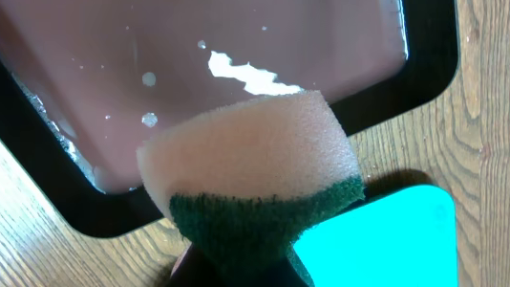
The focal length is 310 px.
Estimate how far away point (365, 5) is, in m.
0.210
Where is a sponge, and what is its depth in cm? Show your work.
Location: (249, 170)
Edge pixels: (175, 223), (338, 125)
Span in the image = sqrt((338 - 175)**2 + (223 - 125)**2) = 190 px
Actual span ~ 4.7 cm
Distance from the camera = focal length * actual span / span in the image = 310 * 4.7 / 190 = 7.7 cm
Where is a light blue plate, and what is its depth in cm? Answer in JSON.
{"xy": [385, 245], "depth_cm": 30.6}
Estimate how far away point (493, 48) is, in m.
0.246
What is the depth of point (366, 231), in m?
0.294
